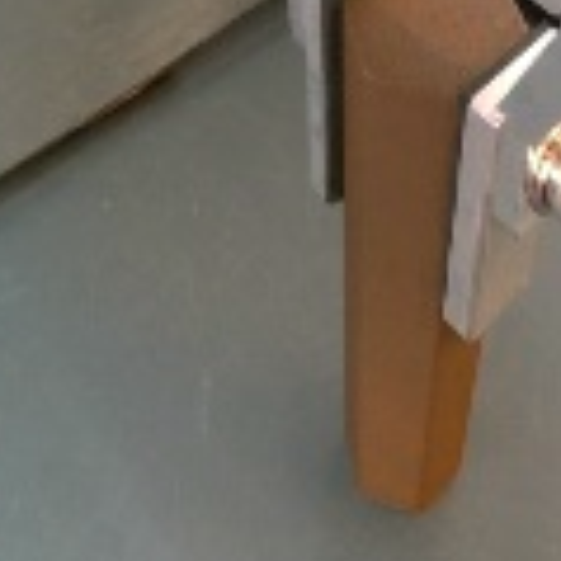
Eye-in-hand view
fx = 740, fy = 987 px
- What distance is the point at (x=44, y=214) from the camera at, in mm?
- Around 251 mm.
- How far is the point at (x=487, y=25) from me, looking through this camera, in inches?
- That's 5.1 in.
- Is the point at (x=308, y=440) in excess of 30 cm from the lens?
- No.
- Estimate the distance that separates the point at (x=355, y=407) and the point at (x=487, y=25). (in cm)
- Roughly 7.9 cm in a straight line.
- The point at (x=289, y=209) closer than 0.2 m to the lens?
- No.
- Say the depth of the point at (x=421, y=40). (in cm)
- It's roughly 12.8 cm from the lens.
